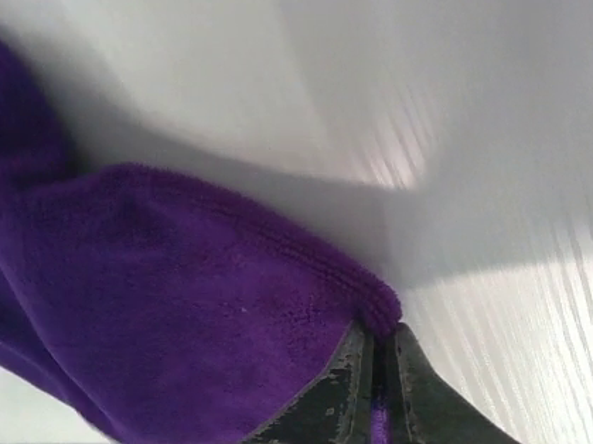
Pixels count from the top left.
- From the spot at (404,204), how far is the purple towel @ (164,306)?
- 8.1 cm
- Length of the straight line joining the spot at (580,310) and the spot at (337,297)?
- 6.0 cm
- What's the distance between the spot at (559,164) and the spot at (0,340)?
- 20.6 cm
- Camera distance of the purple towel @ (164,306)?
- 18.3 cm
